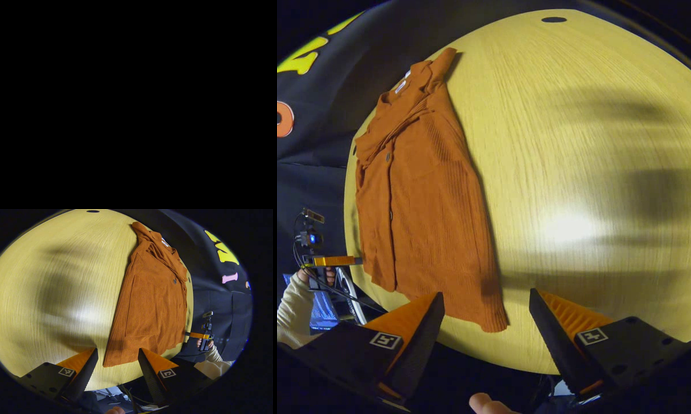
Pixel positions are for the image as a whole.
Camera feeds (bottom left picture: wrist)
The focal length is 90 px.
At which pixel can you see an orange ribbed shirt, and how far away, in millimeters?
(151, 303), 222 millimeters

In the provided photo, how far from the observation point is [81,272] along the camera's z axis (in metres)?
0.11

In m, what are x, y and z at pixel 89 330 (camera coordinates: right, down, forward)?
(-0.073, 0.034, 0.128)

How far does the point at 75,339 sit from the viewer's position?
0.11 m

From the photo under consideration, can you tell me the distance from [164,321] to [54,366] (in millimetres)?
290

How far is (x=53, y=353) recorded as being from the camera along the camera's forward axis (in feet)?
0.27

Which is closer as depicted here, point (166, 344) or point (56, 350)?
point (56, 350)

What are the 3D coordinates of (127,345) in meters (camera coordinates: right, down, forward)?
(-0.017, 0.078, 0.174)

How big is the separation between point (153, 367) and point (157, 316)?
16.9cm

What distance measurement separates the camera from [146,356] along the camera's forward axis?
0.366ft

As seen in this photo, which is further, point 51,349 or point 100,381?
point 100,381

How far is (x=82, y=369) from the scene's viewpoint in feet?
0.21

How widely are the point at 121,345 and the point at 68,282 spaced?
0.524ft

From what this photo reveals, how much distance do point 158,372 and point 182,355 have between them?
814 millimetres

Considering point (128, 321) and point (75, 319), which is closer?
point (75, 319)

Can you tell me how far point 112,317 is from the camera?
0.16m

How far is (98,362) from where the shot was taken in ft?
0.46

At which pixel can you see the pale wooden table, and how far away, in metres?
(47, 294), 0.077 metres

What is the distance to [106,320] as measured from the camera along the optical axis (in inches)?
5.84
